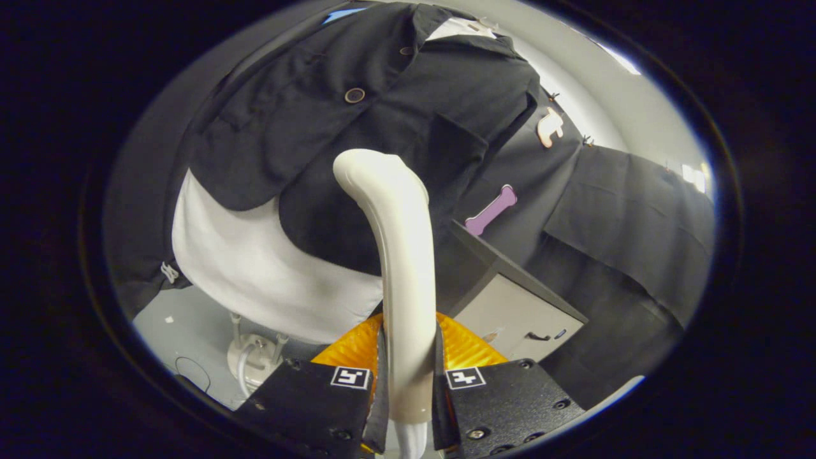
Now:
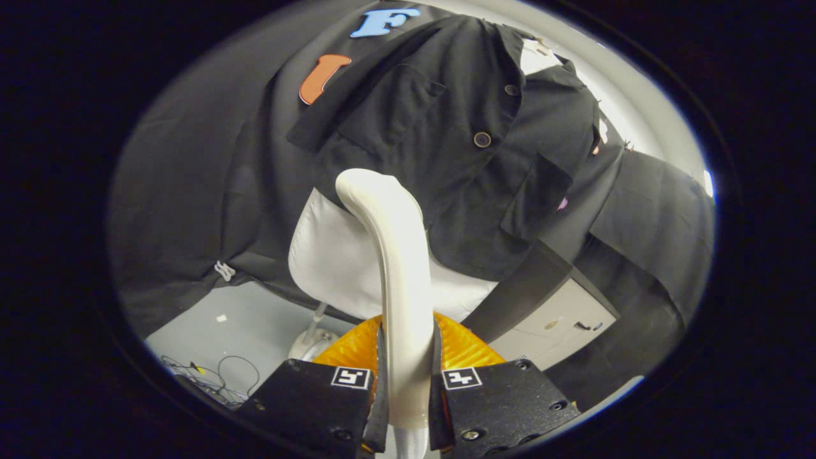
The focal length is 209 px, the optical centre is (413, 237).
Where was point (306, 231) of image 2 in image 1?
[189, 214]
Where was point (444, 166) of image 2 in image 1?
[300, 126]
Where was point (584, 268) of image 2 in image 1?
[539, 271]
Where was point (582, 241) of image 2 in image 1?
[536, 242]
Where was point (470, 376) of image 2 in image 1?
on the gripper
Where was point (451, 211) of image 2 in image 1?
[303, 179]
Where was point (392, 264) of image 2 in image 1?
moved
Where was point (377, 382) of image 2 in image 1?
on the gripper
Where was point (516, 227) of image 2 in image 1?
hidden
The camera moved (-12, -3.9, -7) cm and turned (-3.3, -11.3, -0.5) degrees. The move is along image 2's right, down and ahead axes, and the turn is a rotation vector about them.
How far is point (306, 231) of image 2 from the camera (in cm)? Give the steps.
Same point in image 1: (189, 214)
Lens distortion: too large to triangulate
Depth by eye ≈ 27.9 cm
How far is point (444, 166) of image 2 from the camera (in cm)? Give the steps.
Same point in image 1: (300, 126)
Lens distortion: too large to triangulate
Depth by eye ≈ 24.4 cm
